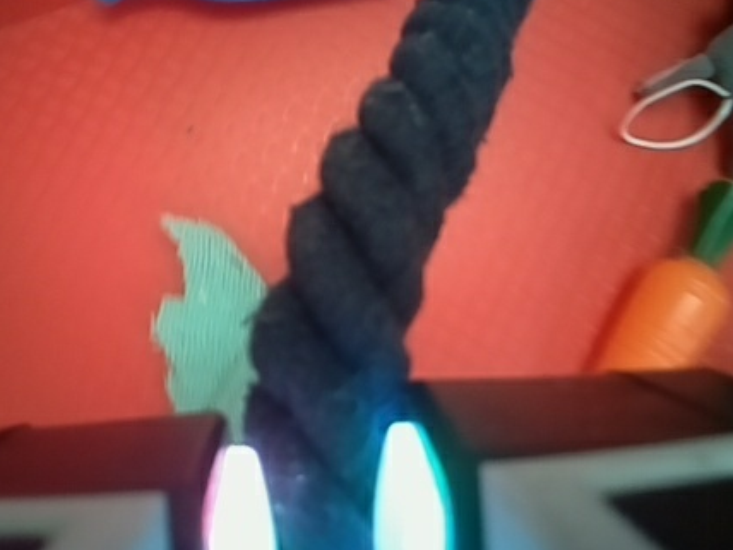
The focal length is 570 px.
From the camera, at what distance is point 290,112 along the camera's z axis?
19.7cm

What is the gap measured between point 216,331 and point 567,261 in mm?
132

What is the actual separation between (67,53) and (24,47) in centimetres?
1.6

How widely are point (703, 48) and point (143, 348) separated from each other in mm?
242

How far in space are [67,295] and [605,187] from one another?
0.202 metres

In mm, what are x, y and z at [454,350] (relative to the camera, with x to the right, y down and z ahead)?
(33, 28, 214)

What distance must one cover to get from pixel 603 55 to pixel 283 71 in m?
0.121

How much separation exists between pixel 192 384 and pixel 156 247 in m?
0.050

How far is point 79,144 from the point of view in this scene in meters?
0.188

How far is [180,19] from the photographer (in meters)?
0.188

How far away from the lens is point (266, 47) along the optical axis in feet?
0.636

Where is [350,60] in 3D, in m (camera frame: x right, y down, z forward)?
(-0.005, -0.077, 0.199)

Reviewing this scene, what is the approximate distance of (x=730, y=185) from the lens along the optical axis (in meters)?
0.214

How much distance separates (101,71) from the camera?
187 mm

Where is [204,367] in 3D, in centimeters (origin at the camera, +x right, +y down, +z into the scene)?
(-5.7, 3.3, 19.9)

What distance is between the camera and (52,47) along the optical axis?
18.3 centimetres

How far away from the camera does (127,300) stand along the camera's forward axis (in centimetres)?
19.6

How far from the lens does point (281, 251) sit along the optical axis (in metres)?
0.201
